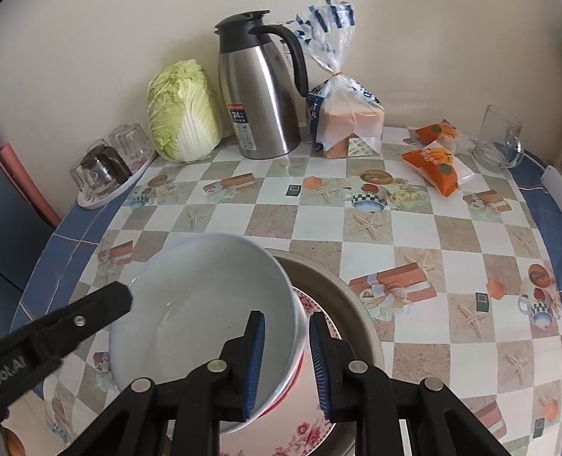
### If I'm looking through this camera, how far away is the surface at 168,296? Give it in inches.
approx. 5.9 in

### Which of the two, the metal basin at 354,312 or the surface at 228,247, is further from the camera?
the metal basin at 354,312

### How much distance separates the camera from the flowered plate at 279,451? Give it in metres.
approx. 0.139 m

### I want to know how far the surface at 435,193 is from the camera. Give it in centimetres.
approx. 33.9 cm

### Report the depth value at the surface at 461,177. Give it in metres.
approx. 0.320 m

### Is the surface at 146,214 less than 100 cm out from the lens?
yes

